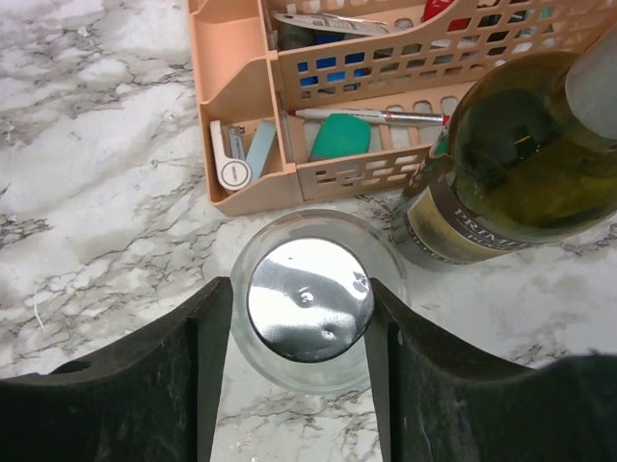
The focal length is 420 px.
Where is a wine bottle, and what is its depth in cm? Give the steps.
Pixel: (533, 167)
Opposite edges: (527, 57), (601, 221)
Size in the image = sqrt((601 - 527)^2 + (221 - 57)^2) = 180 px
Real size ≈ 6.6 cm
Depth = focal length * real size / size in the image = 420 * 6.6 / 180 = 15.4 cm
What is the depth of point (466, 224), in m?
0.184
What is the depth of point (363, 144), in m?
0.330
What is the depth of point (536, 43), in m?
0.315
